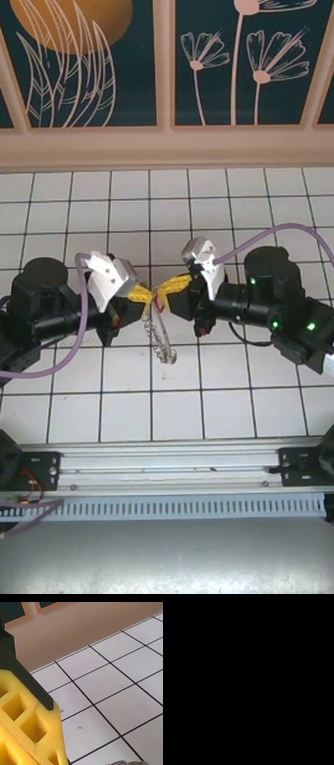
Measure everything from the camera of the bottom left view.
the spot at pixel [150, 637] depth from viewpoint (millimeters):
684
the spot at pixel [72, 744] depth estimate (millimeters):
467
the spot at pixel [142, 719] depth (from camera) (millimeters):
481
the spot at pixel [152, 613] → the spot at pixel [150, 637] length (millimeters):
198
